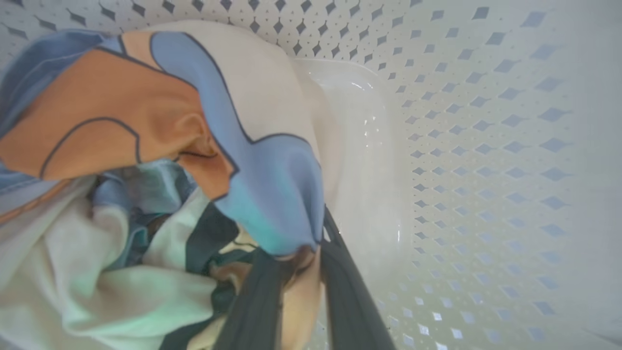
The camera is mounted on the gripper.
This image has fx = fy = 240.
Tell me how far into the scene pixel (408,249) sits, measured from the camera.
5.4 in.
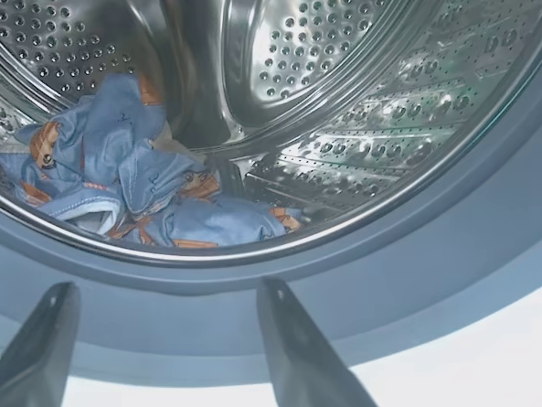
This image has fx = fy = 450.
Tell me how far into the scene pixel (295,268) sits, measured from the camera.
9.6 in.
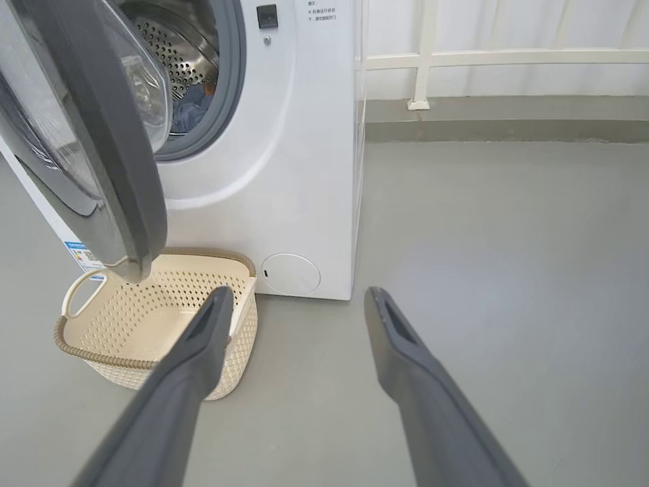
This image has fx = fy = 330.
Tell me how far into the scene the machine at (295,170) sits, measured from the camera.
17.2 in.
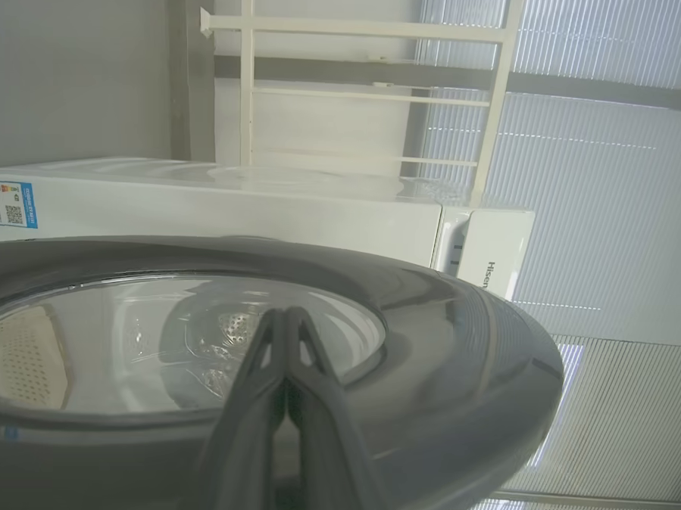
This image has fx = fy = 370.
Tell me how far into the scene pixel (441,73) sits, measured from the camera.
44.3 in.
